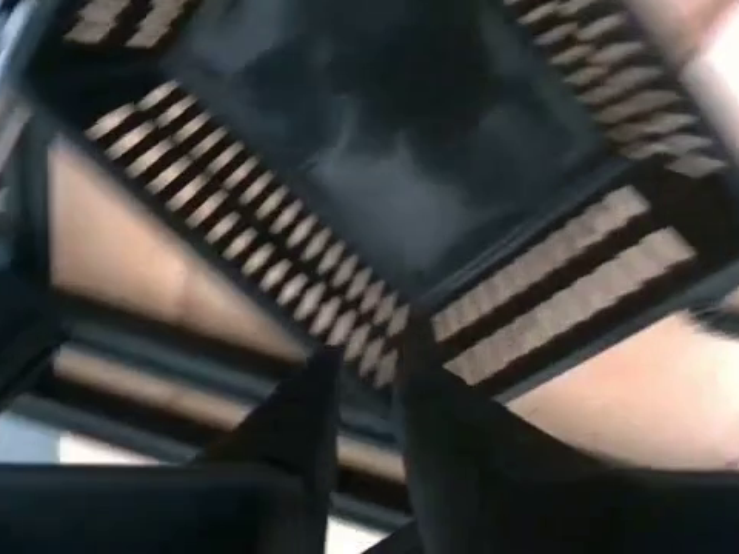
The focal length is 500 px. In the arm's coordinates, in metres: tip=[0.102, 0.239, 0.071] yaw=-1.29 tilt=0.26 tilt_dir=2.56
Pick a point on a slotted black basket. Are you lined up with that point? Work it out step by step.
Slotted black basket: pixel (445, 159)
Spot straight below the gripper: (402, 217)
Gap right in the image ≈ 0.013 m
Gap up in the image ≈ 0.022 m
Image right, in the arm's axes = (cos(yaw), sin(yaw)) = (cos(-1.29), sin(-1.29)) = (0.277, -0.961)
Image up, in the arm's axes = (-sin(yaw), cos(yaw)) = (0.961, 0.277)
Move = gap right × image right + gap up × image up = 0.013 × (0.277, -0.961) + 0.022 × (0.961, 0.277) = (0.025, -0.006) m
Target = tip + move = (0.102, 0.239) + (0.025, -0.006) = (0.127, 0.233) m
Distance to move = √(0.025² + (-0.006)²) = 0.026 m
Lined up (within 0.02 m)? 0.026 ≥ 0.02, so no
